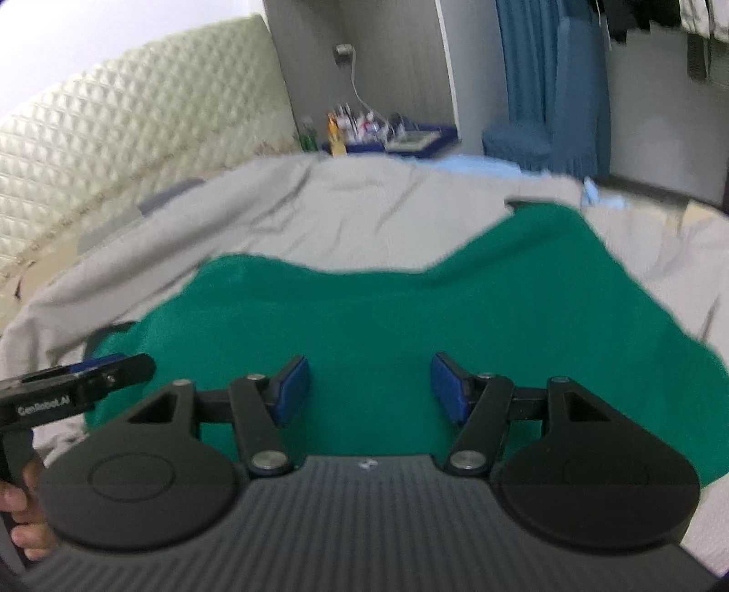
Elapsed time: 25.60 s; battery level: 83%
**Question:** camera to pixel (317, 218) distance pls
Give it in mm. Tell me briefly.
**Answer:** The range from the camera to pixel (317, 218) is 593 millimetres.

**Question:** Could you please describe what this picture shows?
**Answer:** A black two-jawed gripper is held in front of a green cloth spread over a pale grey bedcover, with a cream quilted panel, a tray of small items and blue fabric in the background.

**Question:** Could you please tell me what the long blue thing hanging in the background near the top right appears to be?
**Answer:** Blue fabric, possibly a curtain

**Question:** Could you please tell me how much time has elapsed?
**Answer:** 25.60 s

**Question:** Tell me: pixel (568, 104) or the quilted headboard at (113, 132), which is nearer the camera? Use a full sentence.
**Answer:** Of the quilted headboard at (113, 132) and pixel (568, 104), the one nearer the lens is the quilted headboard at (113, 132).

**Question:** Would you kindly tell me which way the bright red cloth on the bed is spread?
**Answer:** The cloth is green, not red.

